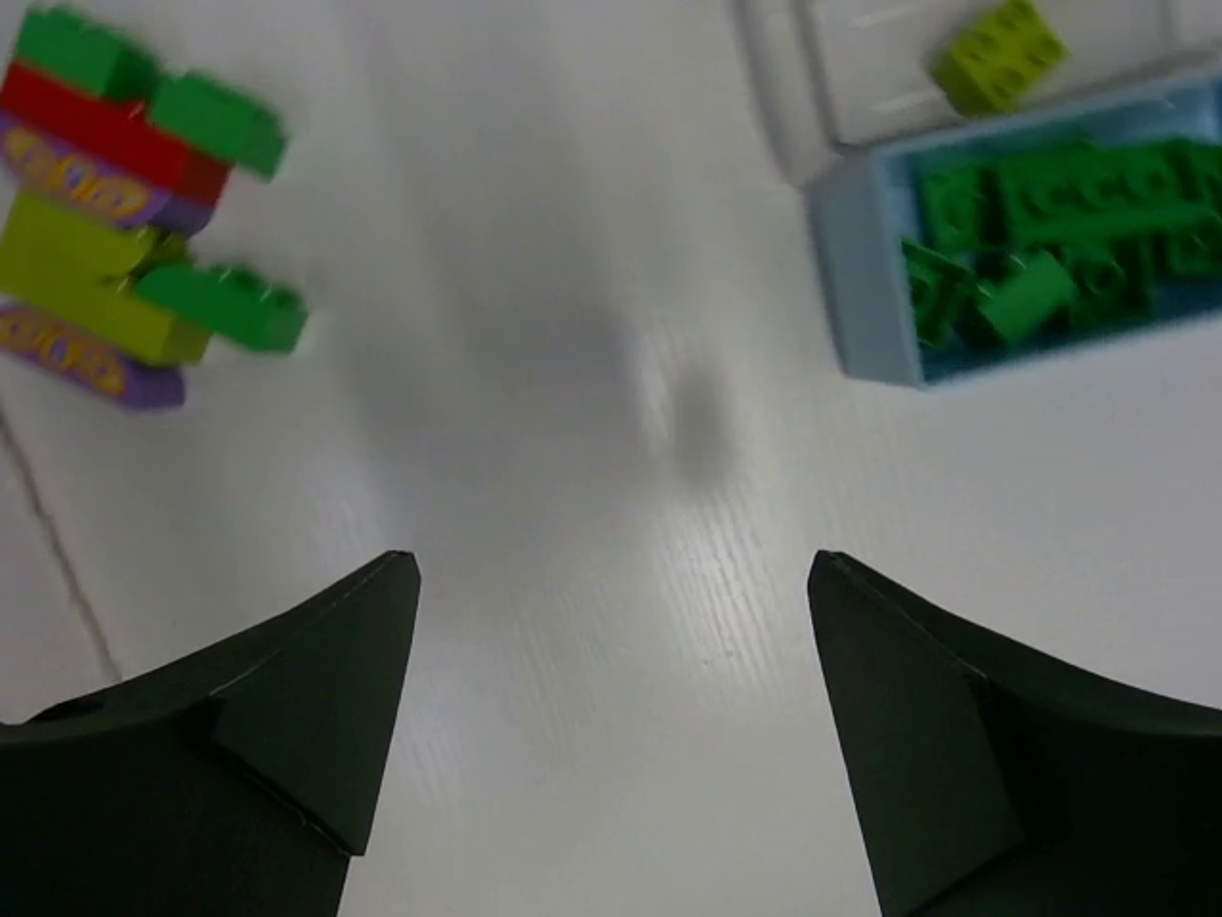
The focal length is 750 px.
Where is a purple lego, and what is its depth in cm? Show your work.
Position in the image: (41, 339)
Edge pixels: (79, 384), (99, 339)
Span in pixels = √((99 - 79)² + (384 - 339)²) = 49 px
Actual span ≈ 1.8 cm
Depth = focal length × actual span / span in pixels = 750 × 1.8 / 49 = 27.6 cm
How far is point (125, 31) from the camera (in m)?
0.278
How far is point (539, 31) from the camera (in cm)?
28.2
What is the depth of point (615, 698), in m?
0.318
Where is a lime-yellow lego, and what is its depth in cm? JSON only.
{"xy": [1007, 48], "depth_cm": 26.7}
